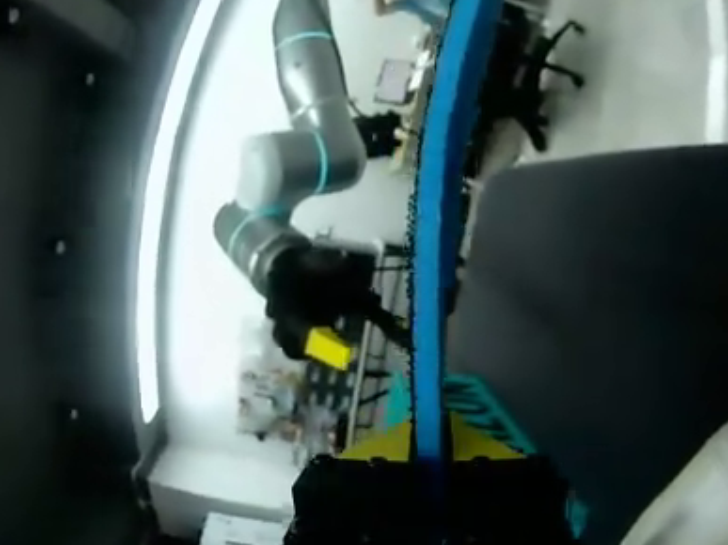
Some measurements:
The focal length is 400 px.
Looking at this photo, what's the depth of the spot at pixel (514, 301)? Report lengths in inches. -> 24.0 inches
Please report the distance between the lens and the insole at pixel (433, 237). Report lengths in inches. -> 2.8 inches
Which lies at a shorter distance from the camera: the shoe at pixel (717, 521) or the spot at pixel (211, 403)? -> the shoe at pixel (717, 521)
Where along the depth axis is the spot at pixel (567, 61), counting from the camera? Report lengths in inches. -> 71.4 inches
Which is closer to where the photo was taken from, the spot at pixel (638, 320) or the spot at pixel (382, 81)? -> the spot at pixel (638, 320)
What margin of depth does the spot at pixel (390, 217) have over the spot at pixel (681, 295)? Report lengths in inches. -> 109.8 inches
